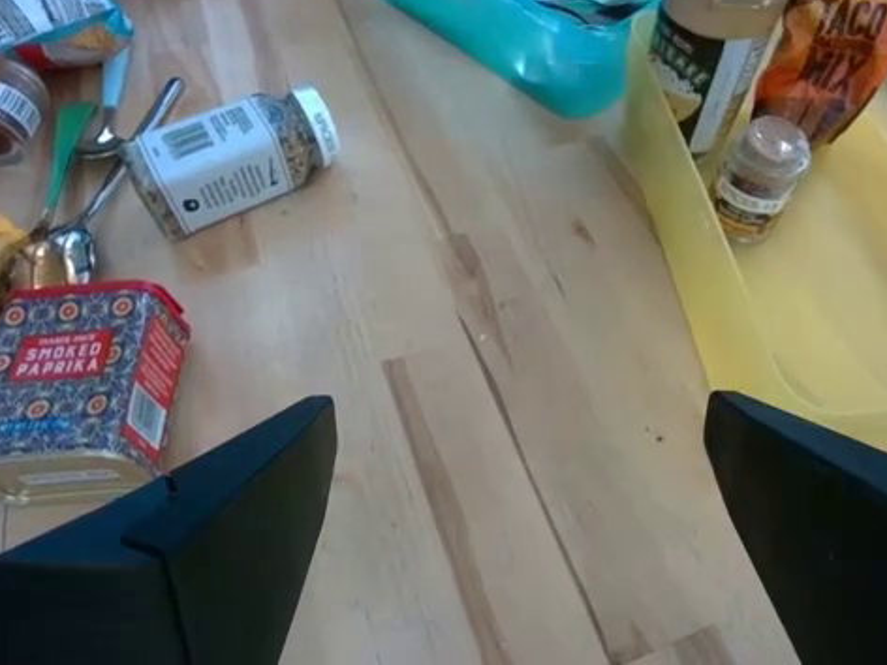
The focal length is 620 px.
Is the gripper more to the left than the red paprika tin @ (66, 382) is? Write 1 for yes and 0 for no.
0

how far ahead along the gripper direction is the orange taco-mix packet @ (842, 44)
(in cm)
27.5

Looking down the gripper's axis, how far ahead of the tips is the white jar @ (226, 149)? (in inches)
9.1

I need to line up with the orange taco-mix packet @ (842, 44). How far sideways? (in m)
0.191 to the right

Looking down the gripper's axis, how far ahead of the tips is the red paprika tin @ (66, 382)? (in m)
0.118

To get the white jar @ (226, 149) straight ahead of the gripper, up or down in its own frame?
up

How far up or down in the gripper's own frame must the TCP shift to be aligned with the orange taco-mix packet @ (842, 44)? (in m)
0.083 up

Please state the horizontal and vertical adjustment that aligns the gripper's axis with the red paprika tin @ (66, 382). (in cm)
17.2 to the left and 4.9 down

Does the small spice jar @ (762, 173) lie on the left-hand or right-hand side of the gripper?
right

